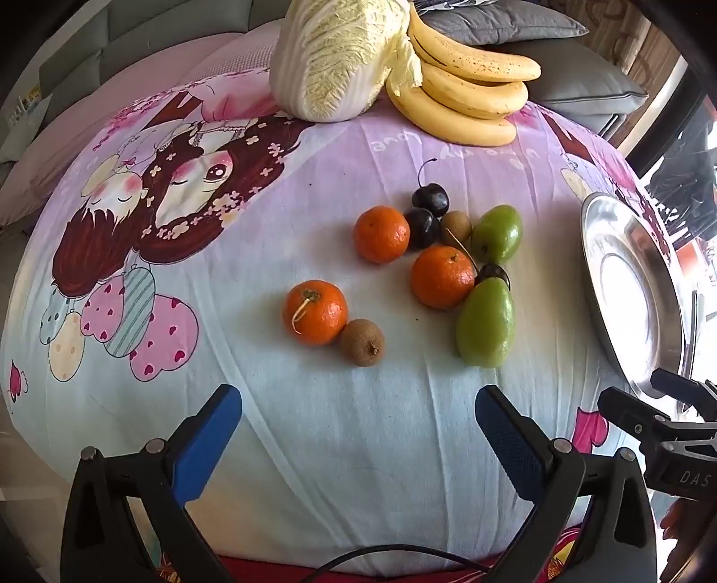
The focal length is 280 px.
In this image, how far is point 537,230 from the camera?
0.668 feet

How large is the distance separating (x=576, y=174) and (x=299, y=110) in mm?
348

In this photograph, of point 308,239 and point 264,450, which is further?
point 308,239

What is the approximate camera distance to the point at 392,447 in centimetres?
14.5

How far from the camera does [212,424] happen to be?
0.08m

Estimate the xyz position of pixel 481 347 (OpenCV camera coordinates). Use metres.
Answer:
(0.071, 0.023, 0.146)

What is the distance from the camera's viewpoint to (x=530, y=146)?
253 millimetres

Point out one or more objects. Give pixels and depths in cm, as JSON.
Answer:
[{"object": "cartoon-print cloth counter", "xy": [314, 426], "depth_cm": 14.8}, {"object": "stemmed orange mandarin", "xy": [315, 312], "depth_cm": 14.4}]

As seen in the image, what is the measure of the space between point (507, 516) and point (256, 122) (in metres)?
0.42

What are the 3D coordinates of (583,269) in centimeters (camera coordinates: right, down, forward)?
(21.3, -3.7, 19.3)

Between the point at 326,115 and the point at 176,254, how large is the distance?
0.19m

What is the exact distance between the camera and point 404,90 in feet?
0.66

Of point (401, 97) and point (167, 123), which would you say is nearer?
point (401, 97)

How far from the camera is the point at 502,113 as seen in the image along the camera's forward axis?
0.21 m

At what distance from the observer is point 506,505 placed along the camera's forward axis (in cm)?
13.1

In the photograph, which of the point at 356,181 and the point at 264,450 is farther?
the point at 356,181

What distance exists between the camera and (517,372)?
0.16 metres

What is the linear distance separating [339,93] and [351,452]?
27.6cm
